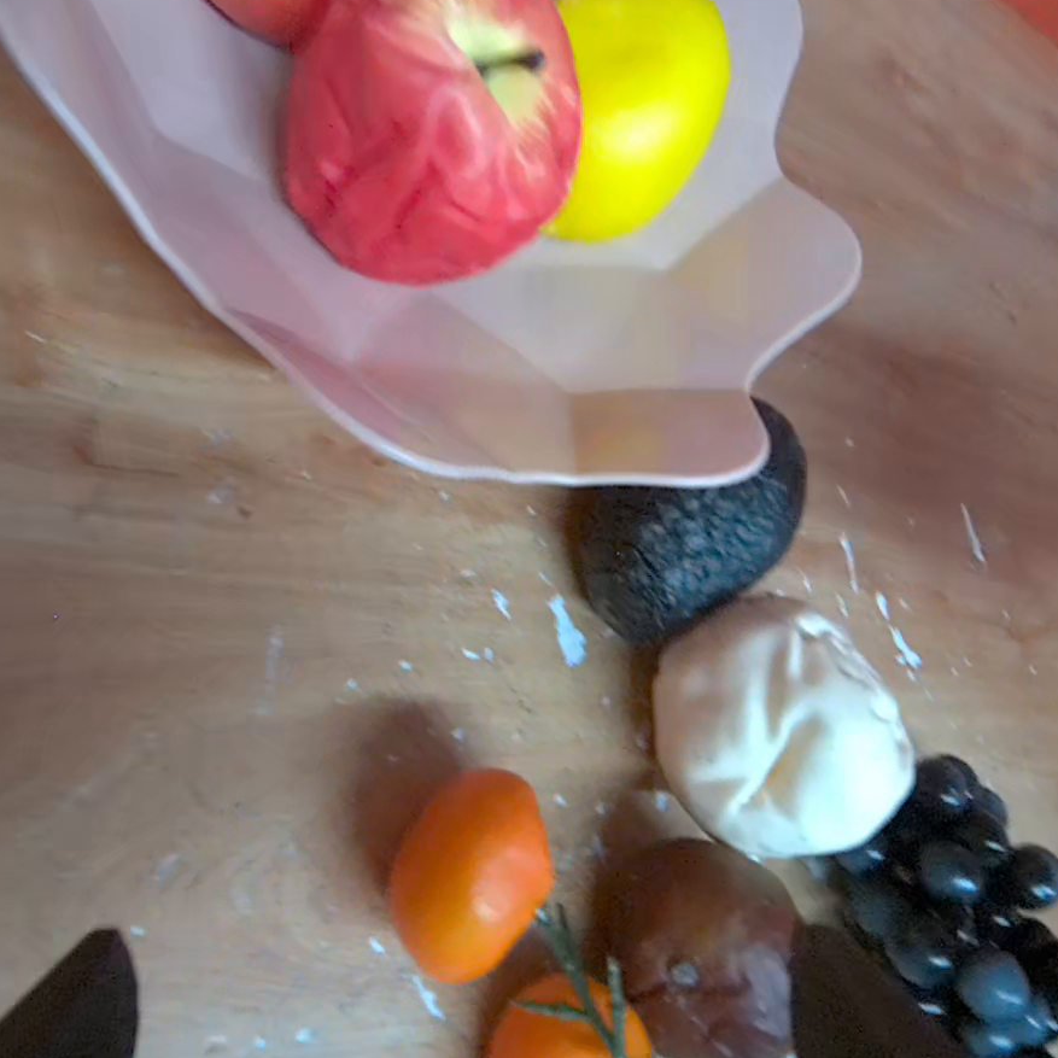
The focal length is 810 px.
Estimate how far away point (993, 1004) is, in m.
0.23
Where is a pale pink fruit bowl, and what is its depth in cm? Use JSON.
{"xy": [572, 368], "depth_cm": 24.6}
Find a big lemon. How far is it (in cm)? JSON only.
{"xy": [644, 22], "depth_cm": 22.6}
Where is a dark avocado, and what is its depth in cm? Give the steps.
Location: (676, 549)
Edges: (584, 590), (804, 468)
Span in pixels = √((804 − 584)² + (590 − 468)²) = 252 px
True span ≈ 7.2 cm
Depth = focal length × true span / span in pixels = 810 × 7.2 / 252 = 23.1 cm
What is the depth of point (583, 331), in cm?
25.6
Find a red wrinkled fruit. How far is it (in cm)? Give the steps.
Location: (434, 106)
Edges: (290, 94), (578, 142)
Span in pixels = √((578 − 290)² + (142 − 94)²) = 292 px
True span ≈ 6.9 cm
Depth = focal length × true span / span in pixels = 810 × 6.9 / 292 = 19.1 cm
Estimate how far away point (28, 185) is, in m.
0.20
